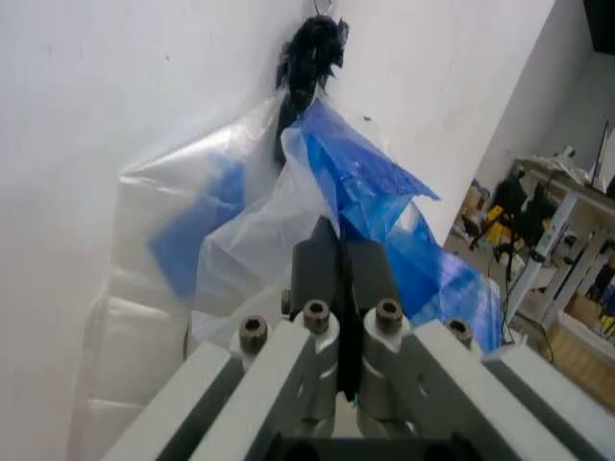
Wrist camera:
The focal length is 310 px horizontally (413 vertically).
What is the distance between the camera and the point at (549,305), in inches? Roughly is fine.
Approx. 91 inches.
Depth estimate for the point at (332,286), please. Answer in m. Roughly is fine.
Approx. 0.10 metres.
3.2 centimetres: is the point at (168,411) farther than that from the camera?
Yes.
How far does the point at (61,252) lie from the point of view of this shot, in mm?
Approx. 257 millimetres.
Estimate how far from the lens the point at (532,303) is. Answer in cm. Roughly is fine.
Approx. 233 centimetres.
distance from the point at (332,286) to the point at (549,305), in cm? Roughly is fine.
Approx. 289 centimetres.
